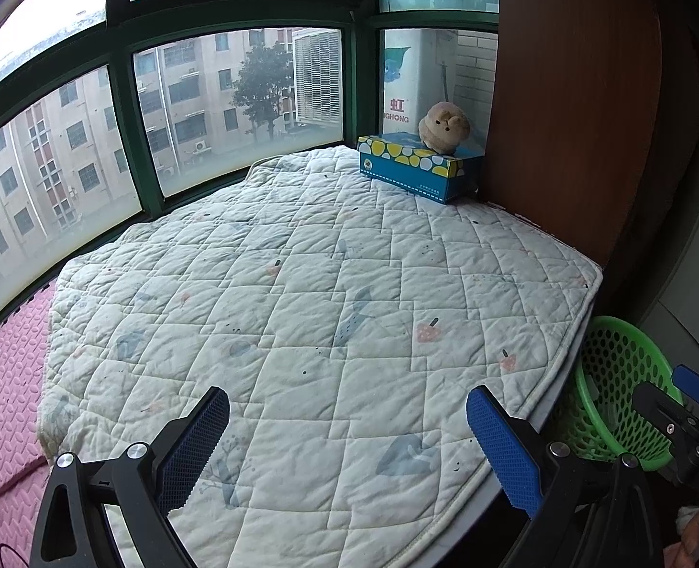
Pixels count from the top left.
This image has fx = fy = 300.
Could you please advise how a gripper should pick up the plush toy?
Please close the gripper gently around its body, as it looks soft and could be squashed.
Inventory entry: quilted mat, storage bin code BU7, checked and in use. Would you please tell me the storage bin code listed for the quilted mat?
The storage bin code listed for the quilted mat is BU7.
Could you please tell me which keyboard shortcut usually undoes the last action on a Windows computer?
Ctrl+Z.
For my depth test, please say which of the blue tissue box at 418,170 and the surface at 431,441 is the farther object.
the blue tissue box at 418,170
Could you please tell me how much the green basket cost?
Sorry, the photo can't show its price.
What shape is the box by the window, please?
A rectangular box.
whether the surface at 378,414 is farther from the viewer than the surface at 277,245
no
